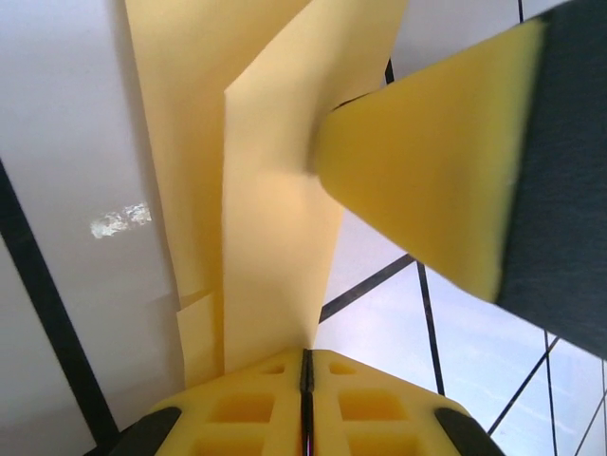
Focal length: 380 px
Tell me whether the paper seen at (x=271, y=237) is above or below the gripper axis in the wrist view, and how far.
Up: 1.4 in.

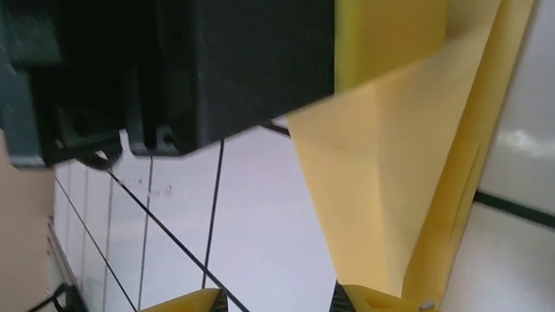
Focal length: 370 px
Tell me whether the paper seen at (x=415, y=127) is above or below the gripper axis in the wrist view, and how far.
Up: 1.2 in.

